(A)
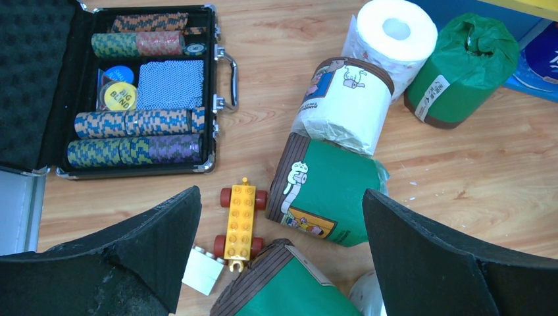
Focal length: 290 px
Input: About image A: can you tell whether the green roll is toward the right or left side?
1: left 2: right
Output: 2
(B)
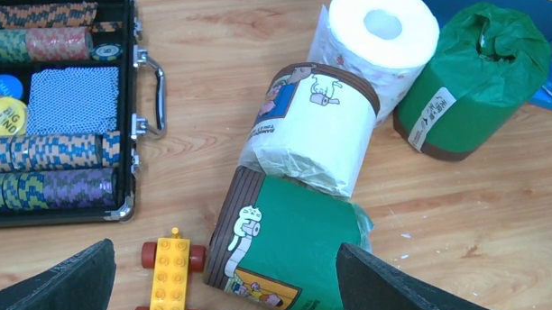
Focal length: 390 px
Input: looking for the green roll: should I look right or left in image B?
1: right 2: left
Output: 1
